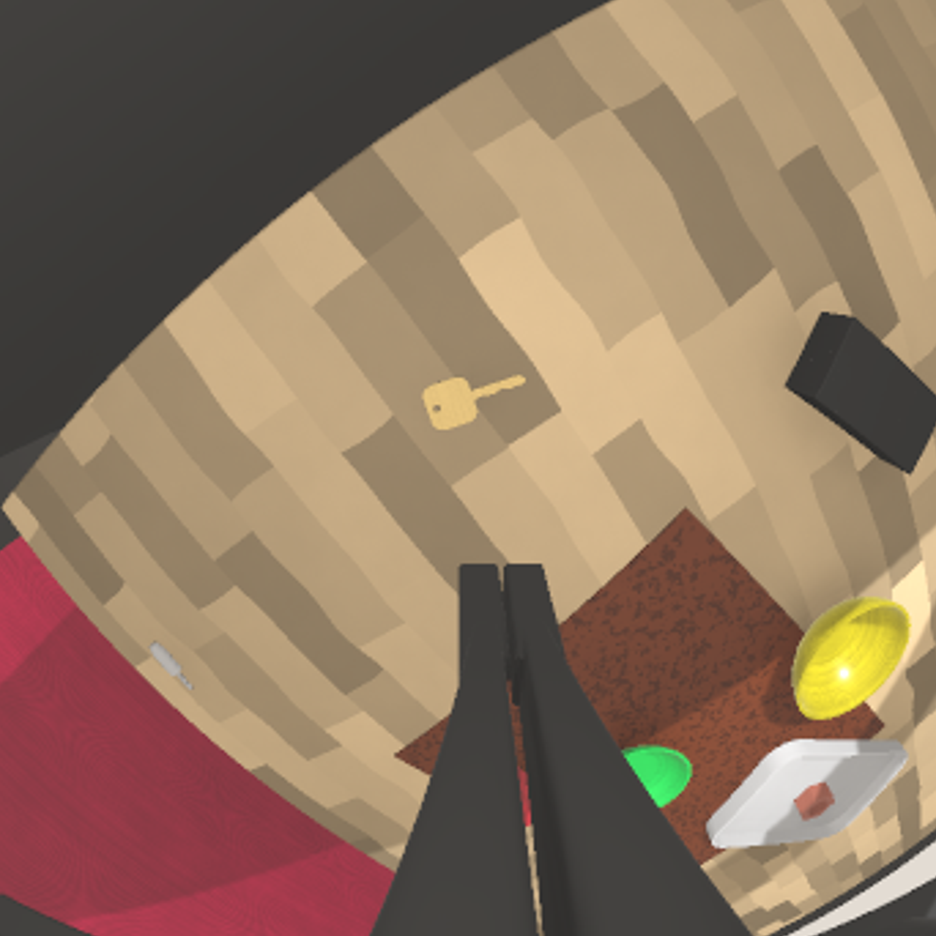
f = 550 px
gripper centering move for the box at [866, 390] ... right by 232 mm, up by 2 mm
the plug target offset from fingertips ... left by 219 mm, down by 205 mm, forward by 176 mm
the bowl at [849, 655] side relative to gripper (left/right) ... right
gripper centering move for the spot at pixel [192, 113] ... left by 118 mm, up by 130 mm
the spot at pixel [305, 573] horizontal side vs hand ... left
